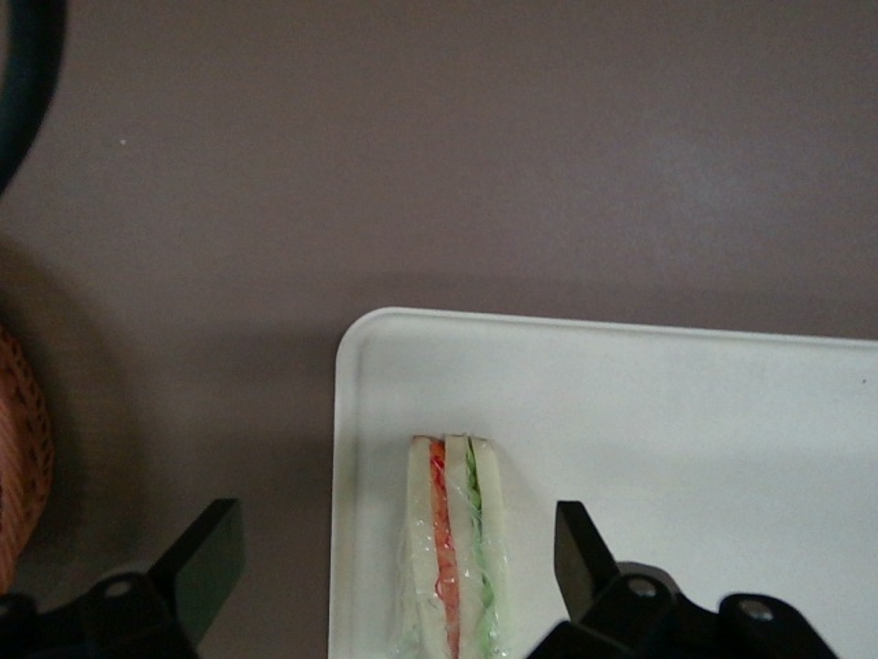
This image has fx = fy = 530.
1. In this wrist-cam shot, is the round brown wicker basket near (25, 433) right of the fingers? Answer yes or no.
no
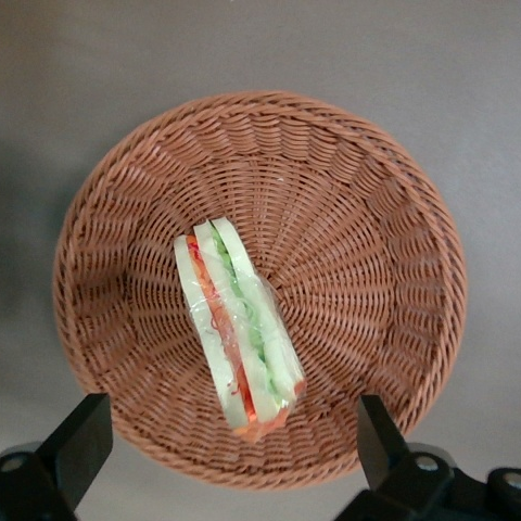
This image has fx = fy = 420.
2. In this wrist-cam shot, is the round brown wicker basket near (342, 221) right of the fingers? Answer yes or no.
yes
